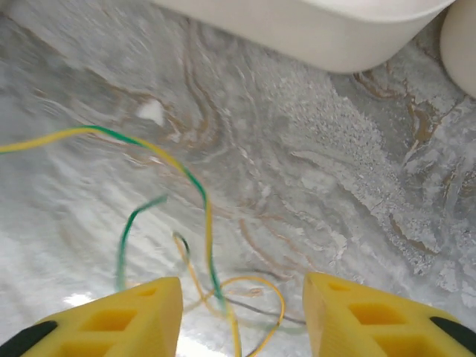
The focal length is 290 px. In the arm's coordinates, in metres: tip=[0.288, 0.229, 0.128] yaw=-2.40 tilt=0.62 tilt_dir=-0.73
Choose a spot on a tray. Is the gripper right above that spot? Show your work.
Tray: pixel (312, 30)
Where the gripper would land: (253, 256)
Offset right in the picture ≈ 0.039 m
Offset up in the picture ≈ 0.130 m
Picture right, in the arm's axes = (cos(yaw), sin(yaw)) = (cos(-2.40), sin(-2.40)) = (-0.737, -0.675)
Picture up, in the arm's axes = (-sin(yaw), cos(yaw)) = (0.675, -0.737)
Move = offset right × picture right + offset up × picture up = 0.039 × (-0.737, -0.675) + 0.130 × (0.675, -0.737) = (0.059, -0.122) m
Goal = tip + move = (0.288, 0.229) + (0.059, -0.122) = (0.347, 0.107) m
Length of the move = √(0.059² + (-0.122)²) = 0.136 m
Lined up (within 0.02 m)? 0.136 ≥ 0.02, so no
